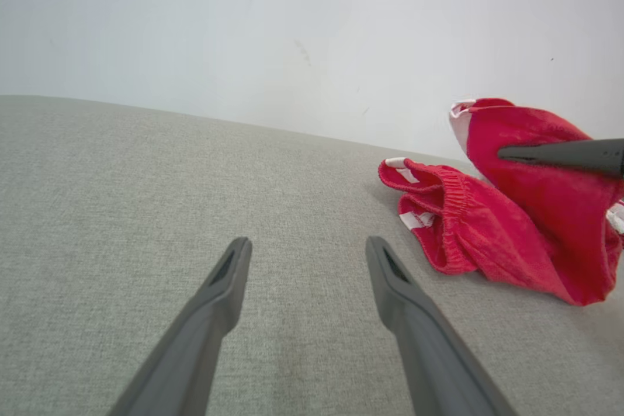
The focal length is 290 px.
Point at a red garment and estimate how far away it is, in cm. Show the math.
Position in the image: (474, 229)
Edges: (465, 271), (500, 192)
Size in the image = sqrt((500 - 465)^2 + (271 - 192)^2) = 86 px
Actual size: about 6.3 cm
Depth = focal length * actual size / size in the image = 290 * 6.3 / 86 = 21.2 cm
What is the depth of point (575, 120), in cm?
69.6
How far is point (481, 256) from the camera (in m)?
0.206
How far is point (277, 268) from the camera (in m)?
0.187
